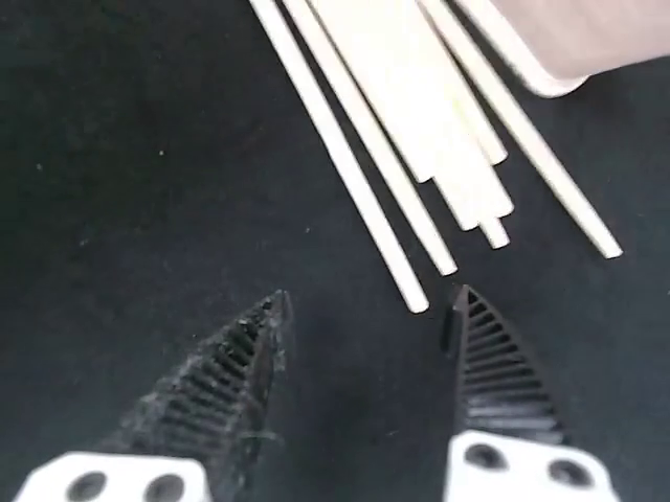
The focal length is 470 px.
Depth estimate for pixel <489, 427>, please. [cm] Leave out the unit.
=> 8.5
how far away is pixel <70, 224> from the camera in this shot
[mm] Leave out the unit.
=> 136
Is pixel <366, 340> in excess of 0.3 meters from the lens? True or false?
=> false
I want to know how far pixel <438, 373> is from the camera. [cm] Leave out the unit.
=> 17.7
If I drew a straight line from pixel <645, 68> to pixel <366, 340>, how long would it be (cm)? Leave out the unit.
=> 15.2
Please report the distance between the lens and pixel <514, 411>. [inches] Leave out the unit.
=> 3.5
